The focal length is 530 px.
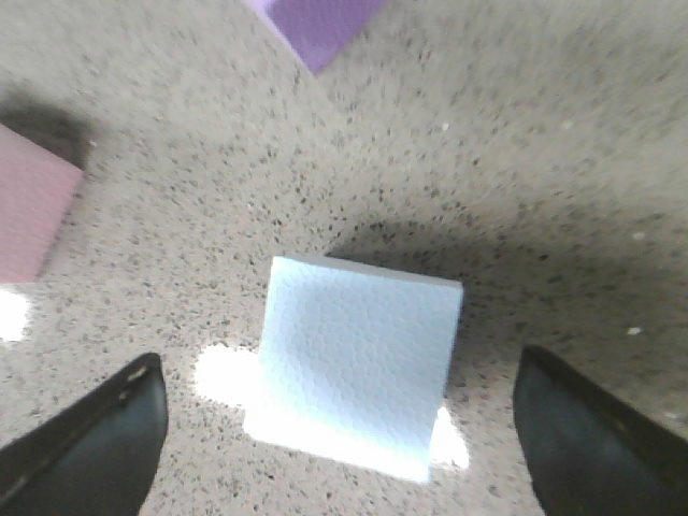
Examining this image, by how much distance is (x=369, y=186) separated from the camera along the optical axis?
224mm

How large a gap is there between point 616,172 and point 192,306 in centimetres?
18.4

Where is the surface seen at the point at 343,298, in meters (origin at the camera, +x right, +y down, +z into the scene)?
(0.001, 0.016, 0.161)

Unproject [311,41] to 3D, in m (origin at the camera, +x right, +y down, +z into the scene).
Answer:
(-0.011, -0.078, 0.204)

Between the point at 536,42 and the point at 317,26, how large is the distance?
3.41 inches

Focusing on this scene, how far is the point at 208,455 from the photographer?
23.6 cm

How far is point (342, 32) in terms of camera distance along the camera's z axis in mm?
215

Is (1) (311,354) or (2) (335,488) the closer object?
(1) (311,354)

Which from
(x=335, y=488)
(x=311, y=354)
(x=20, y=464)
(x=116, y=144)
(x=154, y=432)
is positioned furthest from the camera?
(x=116, y=144)

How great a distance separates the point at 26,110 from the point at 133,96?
0.184ft

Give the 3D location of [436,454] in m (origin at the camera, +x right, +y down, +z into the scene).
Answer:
(0.039, 0.084, 0.215)

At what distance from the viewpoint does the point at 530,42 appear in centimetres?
21.0

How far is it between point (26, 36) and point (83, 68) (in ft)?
0.119

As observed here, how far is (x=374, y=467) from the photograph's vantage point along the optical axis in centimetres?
16.0

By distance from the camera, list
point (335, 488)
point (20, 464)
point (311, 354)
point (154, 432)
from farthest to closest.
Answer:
point (335, 488)
point (311, 354)
point (154, 432)
point (20, 464)

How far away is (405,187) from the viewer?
220 millimetres

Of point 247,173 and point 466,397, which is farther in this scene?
point 247,173

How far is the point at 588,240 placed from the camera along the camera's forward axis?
20.5 centimetres

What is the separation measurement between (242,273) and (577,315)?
0.139m

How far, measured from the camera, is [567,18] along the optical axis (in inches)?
8.17

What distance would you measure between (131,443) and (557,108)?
18.8 cm

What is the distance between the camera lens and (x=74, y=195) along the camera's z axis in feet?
0.823

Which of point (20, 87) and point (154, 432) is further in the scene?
point (20, 87)
